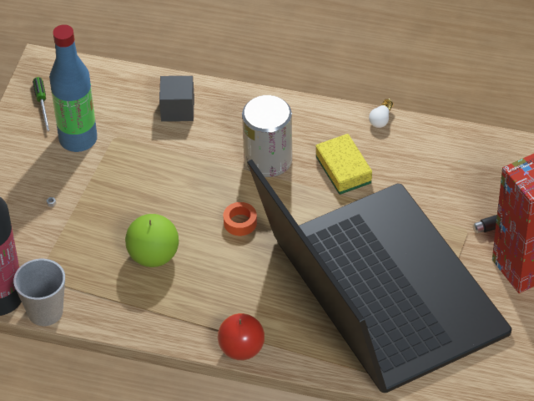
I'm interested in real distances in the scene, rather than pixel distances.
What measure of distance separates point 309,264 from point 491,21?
5.864 feet

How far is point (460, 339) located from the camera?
2.739 meters

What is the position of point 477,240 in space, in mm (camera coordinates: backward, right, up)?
(-2871, 311, -58)

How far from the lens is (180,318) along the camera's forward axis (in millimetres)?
2786

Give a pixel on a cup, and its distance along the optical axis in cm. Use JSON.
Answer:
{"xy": [41, 290], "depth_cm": 280.2}

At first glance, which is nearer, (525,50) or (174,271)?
(174,271)

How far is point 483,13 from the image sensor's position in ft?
14.278

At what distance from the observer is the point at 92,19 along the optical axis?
14.318 feet

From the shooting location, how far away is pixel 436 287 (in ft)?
9.179

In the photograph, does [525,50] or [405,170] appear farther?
[525,50]

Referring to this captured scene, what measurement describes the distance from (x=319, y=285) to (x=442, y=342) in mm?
197

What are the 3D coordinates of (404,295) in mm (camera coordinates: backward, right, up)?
(-2790, 197, -136)

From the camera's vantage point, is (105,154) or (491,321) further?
(105,154)

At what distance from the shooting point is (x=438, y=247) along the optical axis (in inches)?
112.00

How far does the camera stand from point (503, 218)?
2749 millimetres

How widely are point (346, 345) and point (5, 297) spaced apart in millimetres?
490

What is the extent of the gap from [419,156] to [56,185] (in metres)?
0.555

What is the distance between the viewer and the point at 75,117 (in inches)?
115.62
